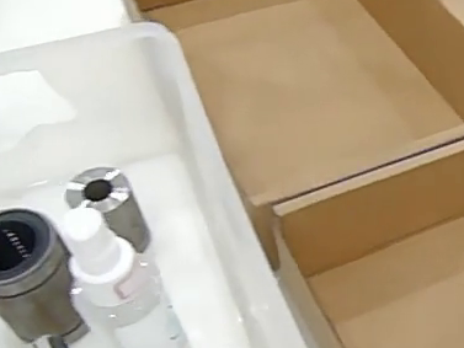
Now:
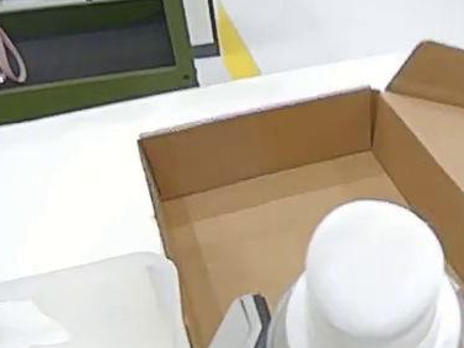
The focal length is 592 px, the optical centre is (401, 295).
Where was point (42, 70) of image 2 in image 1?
out of view
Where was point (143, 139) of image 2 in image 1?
out of view
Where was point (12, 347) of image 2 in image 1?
[21, 125]
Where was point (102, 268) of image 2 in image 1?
[106, 40]
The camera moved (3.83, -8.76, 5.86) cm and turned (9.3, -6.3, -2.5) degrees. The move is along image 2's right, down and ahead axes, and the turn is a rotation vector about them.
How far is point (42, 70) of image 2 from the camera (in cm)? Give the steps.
Match in image 1: out of view, so can't triangulate
Estimated depth ≈ 102.3 cm
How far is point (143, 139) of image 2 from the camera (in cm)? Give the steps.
Match in image 1: out of view, so can't triangulate
Estimated depth ≈ 47.4 cm
